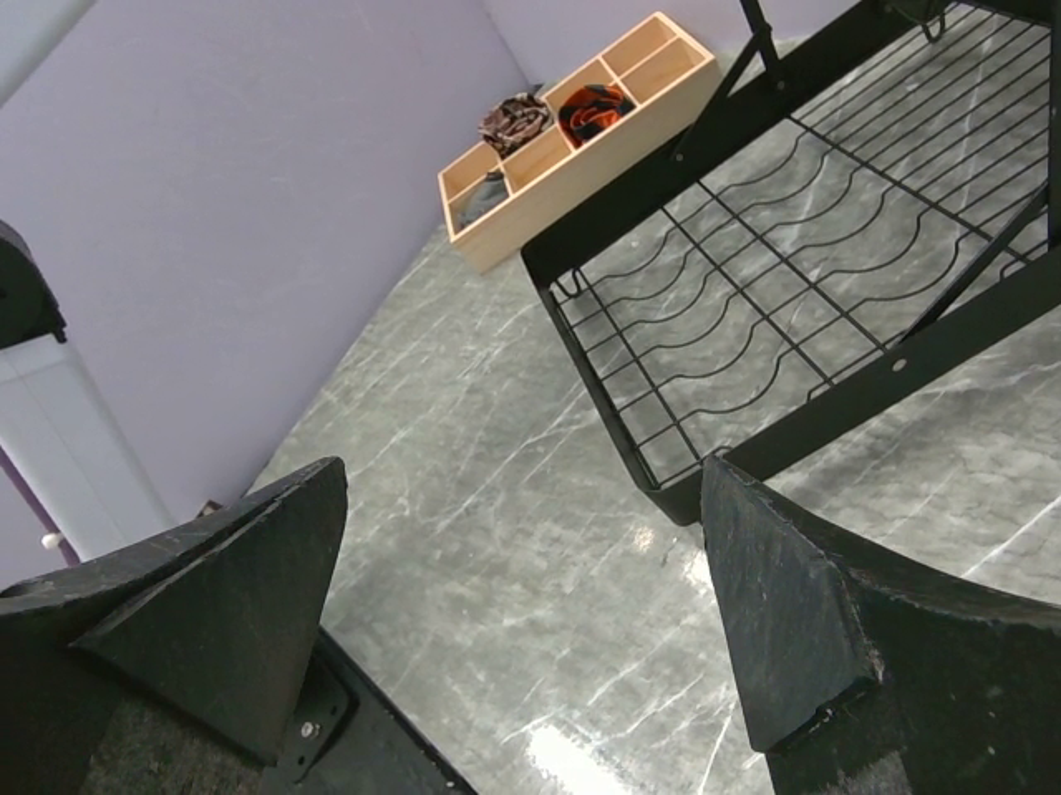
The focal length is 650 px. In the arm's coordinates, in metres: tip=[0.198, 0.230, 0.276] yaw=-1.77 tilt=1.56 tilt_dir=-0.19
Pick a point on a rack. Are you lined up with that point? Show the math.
Rack: pixel (856, 247)
Going straight down, the gripper lands at: (830, 718)
Error right in the picture ≈ 0.097 m
Error up in the picture ≈ 0.295 m
Picture right, in the arm's axes = (cos(yaw), sin(yaw)) = (cos(-1.77), sin(-1.77)) = (-0.198, -0.980)
Picture up, in the arm's axes = (-sin(yaw), cos(yaw)) = (0.980, -0.198)
Move = error right × picture right + error up × picture up = 0.097 × (-0.198, -0.980) + 0.295 × (0.980, -0.198) = (0.270, -0.153) m
Target = tip + move = (0.198, 0.230) + (0.270, -0.153) = (0.468, 0.077) m
Distance to move = √(0.270² + (-0.153)²) = 0.310 m
Lined up (within 0.02 m)? 0.310 ≥ 0.02, so no
